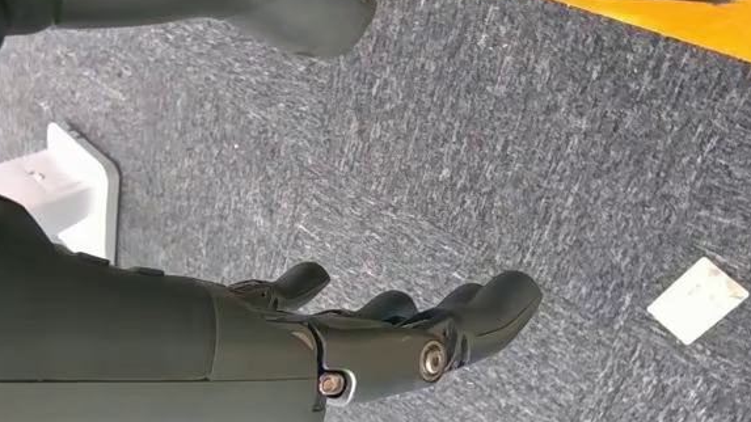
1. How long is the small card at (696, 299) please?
about 7.9 cm
